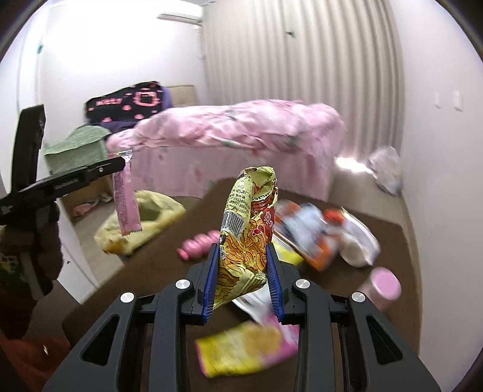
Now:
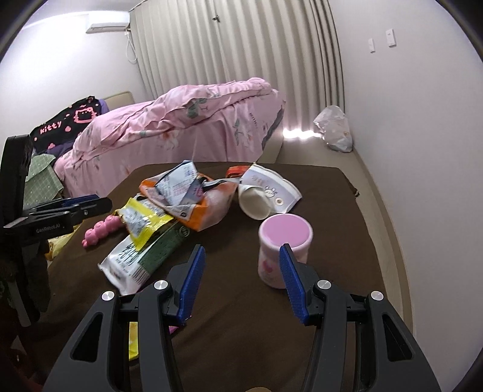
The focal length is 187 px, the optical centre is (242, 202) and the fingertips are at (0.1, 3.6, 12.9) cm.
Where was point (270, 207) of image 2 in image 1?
[364, 258]
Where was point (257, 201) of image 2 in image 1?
[356, 252]
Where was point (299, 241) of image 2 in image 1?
[393, 292]
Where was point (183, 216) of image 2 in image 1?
[313, 259]
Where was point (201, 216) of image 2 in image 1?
[323, 260]
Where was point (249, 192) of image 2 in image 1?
[352, 243]
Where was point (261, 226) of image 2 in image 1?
[374, 279]
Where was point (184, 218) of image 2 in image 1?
[313, 260]
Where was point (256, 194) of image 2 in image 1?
[357, 246]
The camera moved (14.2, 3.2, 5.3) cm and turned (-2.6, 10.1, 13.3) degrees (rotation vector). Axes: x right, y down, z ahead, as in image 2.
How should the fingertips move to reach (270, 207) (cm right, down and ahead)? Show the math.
In image 1: (364, 258)
Lens distortion: too large to triangulate
Estimated depth ≈ 25.5 cm
Right of the camera = (x − centre x) × depth ÷ focal length = (270 − 242) × 25.5 ÷ 187 = 3.8 cm
Down from the camera = (y − centre y) × depth ÷ focal length = (207 − 202) × 25.5 ÷ 187 = 0.7 cm
Offset = (right, down, depth) − fingertips = (3.8, 0.7, 25.5) − (0.1, 3.6, 12.9) = (3.7, -2.9, 12.6) cm
If I closed now, would that point be between the fingertips? no
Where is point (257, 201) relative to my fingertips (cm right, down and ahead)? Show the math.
In image 1: (356, 252)
Lens distortion: too large to triangulate
Estimated depth ≈ 26.1 cm
Right of the camera = (x − centre x) × depth ÷ focal length = (257 − 242) × 26.1 ÷ 187 = 2.1 cm
Down from the camera = (y − centre y) × depth ÷ focal length = (201 − 202) × 26.1 ÷ 187 = -0.1 cm
Offset = (right, down, depth) − fingertips = (2.1, -0.1, 26.1) − (0.1, 3.6, 12.9) = (2.0, -3.7, 13.2) cm
If I closed now, would that point be between the fingertips? no
